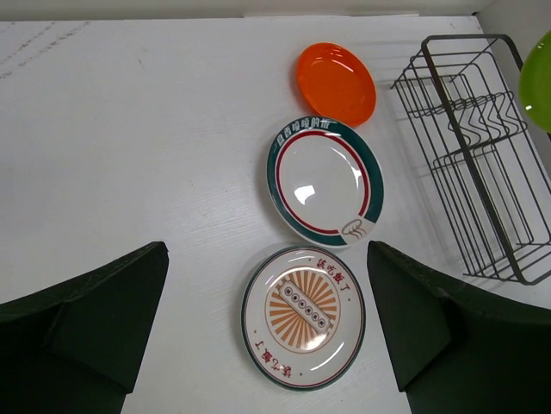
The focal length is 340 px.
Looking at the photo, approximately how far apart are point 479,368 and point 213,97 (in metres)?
0.460

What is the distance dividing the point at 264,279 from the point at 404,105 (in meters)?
0.408

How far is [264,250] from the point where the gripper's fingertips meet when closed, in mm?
295

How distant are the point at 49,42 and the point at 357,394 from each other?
1.926 feet

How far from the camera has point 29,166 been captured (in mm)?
359

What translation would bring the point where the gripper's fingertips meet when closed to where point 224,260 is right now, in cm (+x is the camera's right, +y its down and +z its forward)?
(-6.1, 4.5, 26.8)

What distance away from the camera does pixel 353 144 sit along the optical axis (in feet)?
1.731

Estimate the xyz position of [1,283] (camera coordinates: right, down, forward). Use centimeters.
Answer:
(-27.0, 7.0, 32.6)

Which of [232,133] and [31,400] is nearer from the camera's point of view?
[31,400]

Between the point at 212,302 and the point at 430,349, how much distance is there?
341mm

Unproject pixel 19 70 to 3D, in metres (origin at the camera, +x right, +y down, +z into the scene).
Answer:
(-0.292, -0.159, 0.377)

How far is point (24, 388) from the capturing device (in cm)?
6.9

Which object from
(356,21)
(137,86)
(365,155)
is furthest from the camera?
(356,21)

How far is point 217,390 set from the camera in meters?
0.380

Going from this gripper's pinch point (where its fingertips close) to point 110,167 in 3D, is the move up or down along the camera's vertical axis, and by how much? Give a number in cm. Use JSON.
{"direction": "up", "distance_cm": 6.8}

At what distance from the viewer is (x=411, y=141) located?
606mm

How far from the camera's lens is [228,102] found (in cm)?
47.4

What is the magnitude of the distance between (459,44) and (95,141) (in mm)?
768

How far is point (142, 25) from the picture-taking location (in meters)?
0.449

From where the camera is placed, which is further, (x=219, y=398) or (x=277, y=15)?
(x=277, y=15)

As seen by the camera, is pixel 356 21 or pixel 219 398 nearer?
pixel 219 398

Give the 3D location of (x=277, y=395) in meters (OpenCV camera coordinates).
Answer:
(0.000, 0.222, 0.405)

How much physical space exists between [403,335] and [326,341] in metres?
0.363

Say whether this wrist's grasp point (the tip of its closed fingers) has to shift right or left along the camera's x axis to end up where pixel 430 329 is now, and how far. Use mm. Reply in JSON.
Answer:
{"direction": "right", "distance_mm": 47}

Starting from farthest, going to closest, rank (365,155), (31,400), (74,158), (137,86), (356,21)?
(356,21), (365,155), (137,86), (74,158), (31,400)

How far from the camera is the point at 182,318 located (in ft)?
1.257

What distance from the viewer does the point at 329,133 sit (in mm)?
516
